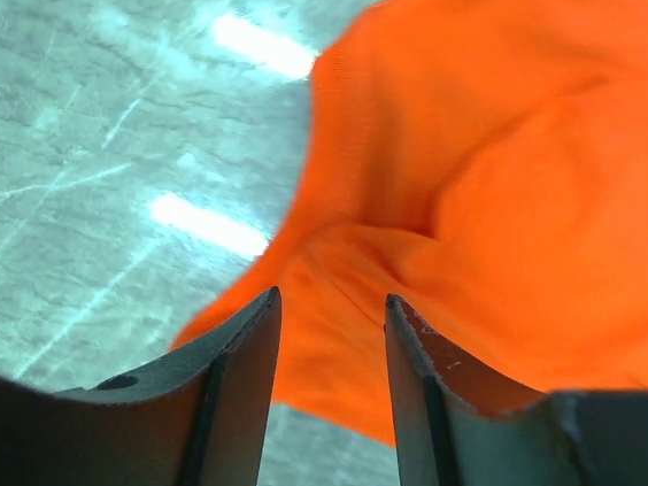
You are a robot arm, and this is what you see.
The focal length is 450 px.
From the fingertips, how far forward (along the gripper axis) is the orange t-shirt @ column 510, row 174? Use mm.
96mm
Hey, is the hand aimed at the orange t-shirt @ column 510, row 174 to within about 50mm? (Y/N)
N
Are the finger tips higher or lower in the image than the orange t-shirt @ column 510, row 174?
lower
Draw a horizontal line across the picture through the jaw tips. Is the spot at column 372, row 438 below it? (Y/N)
Y
